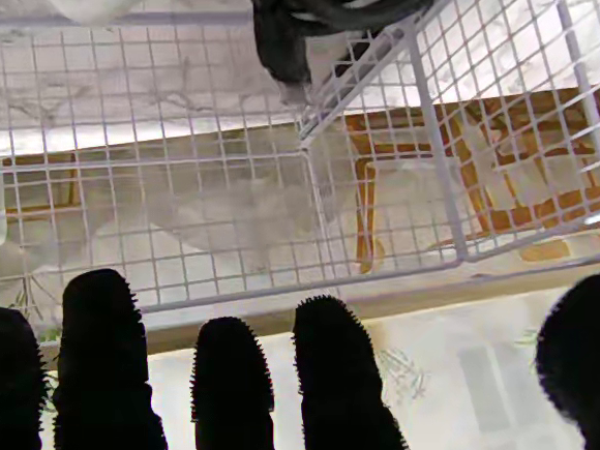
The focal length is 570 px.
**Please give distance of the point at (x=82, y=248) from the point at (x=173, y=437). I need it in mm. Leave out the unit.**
240

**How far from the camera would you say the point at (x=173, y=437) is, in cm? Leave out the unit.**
58.2

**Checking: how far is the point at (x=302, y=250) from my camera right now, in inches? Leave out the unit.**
26.6

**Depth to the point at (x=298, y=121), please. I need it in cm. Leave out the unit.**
49.0

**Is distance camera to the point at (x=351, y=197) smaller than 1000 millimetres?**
Yes.

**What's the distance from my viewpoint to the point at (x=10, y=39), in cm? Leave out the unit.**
30.4

